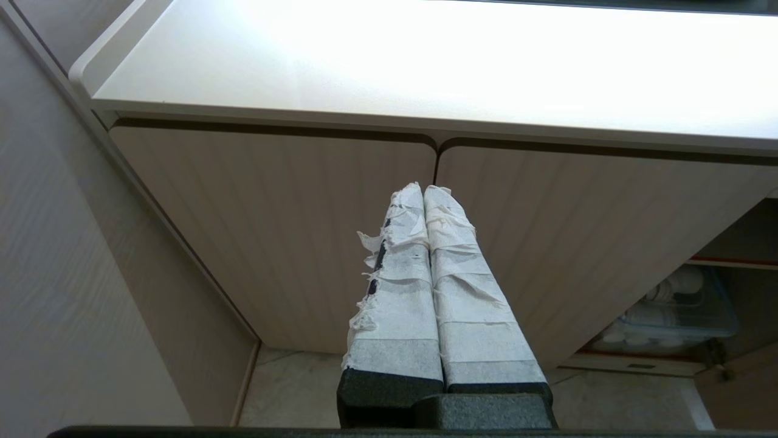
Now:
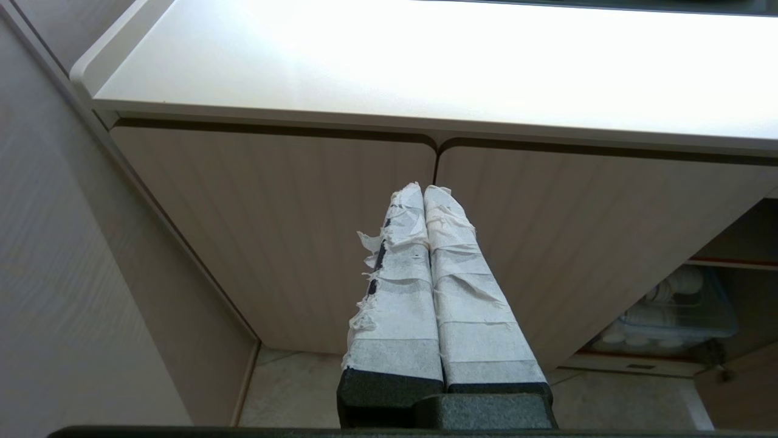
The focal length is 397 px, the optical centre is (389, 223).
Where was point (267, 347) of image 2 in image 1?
[267, 346]
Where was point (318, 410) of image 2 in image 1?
[319, 410]
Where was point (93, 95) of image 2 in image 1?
[92, 95]
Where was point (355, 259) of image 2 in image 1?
[355, 259]
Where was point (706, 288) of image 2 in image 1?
[707, 288]
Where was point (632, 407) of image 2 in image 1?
[632, 406]
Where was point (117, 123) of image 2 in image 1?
[116, 123]
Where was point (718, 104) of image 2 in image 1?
[720, 103]
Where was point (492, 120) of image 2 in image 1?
[492, 120]
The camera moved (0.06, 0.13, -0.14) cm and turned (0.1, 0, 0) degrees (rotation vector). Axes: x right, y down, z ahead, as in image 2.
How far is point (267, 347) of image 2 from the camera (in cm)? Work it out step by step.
Same point in image 1: (267, 346)
Lens distortion: small
Without the rotation = (267, 346) rotated by (-0.1, 0, 0) degrees = (267, 347)
Disparity in x = 267 − 267 = 0 px, too small to triangulate
Depth ≈ 119.7 cm
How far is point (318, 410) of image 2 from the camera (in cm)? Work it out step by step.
Same point in image 1: (319, 410)
Lens distortion: small
Without the rotation = (319, 410) rotated by (-0.1, 0, 0) degrees = (319, 411)
Disparity in x = 319 − 318 = 1 px, too small to triangulate
Depth ≈ 113.2 cm
